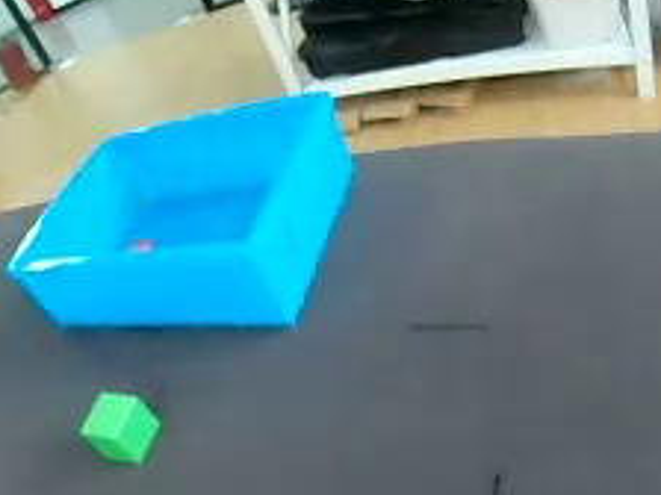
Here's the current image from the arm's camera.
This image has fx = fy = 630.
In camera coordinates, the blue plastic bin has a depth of 50.4 cm.
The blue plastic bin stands 7.3 cm high.
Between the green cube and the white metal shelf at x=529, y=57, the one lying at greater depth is the white metal shelf.
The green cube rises 2.7 cm from the table.
